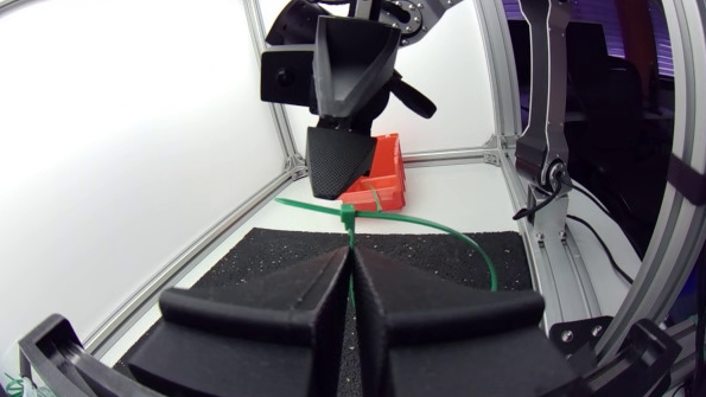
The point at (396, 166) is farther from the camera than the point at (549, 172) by 24.4 centimetres.
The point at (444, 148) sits 77.1 centimetres from the camera.
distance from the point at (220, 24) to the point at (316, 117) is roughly 46.0 centimetres
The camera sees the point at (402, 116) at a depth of 77.0 centimetres.
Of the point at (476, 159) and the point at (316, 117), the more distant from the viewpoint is the point at (316, 117).
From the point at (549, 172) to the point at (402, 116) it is 52.7 centimetres.
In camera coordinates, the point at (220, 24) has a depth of 63.3 centimetres.
